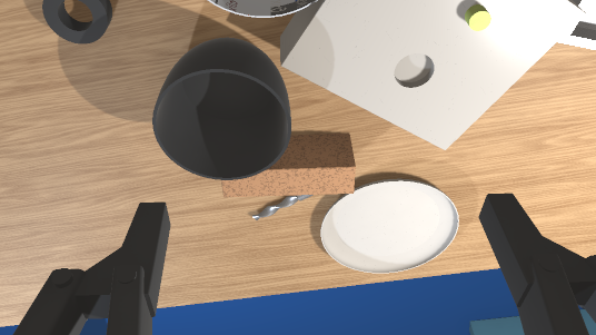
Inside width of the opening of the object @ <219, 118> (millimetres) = 122
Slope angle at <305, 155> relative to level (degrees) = 90
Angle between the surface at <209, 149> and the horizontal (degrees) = 84
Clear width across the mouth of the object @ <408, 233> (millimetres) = 176
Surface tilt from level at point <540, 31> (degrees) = 0
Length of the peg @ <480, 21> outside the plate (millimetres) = 13
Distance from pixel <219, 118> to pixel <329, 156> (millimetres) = 129
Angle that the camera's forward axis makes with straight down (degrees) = 41
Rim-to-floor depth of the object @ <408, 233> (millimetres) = 14
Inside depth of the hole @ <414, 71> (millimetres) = 10
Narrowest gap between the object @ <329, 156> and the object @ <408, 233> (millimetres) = 36
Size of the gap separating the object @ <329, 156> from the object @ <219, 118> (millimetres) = 15
